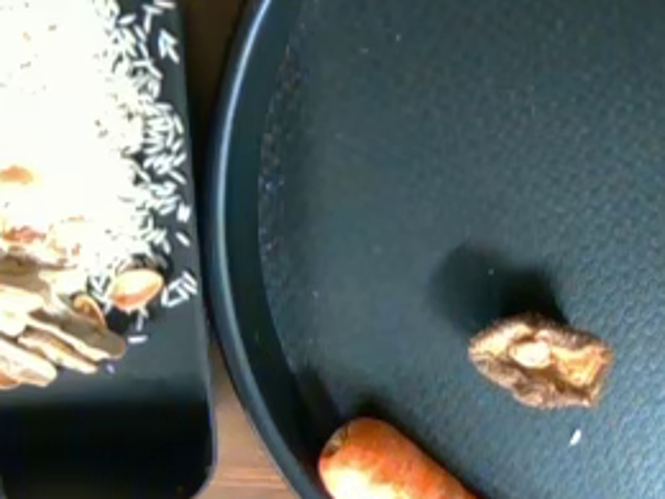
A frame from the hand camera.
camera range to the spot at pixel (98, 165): 28.2 centimetres.
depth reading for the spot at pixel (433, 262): 29.3 centimetres.
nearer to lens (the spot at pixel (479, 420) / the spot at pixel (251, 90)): The spot at pixel (251, 90).
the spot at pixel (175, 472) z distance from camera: 30.7 centimetres.
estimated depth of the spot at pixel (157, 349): 30.7 centimetres.
